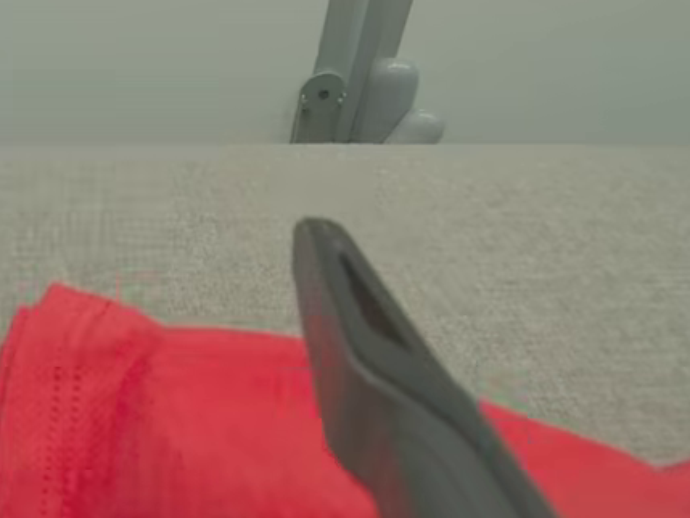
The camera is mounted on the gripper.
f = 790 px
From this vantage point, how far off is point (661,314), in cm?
25.1

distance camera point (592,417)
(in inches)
8.5

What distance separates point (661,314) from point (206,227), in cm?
12.9

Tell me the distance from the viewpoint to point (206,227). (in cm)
24.4

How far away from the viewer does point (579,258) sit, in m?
0.264

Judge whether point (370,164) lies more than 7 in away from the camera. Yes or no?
Yes

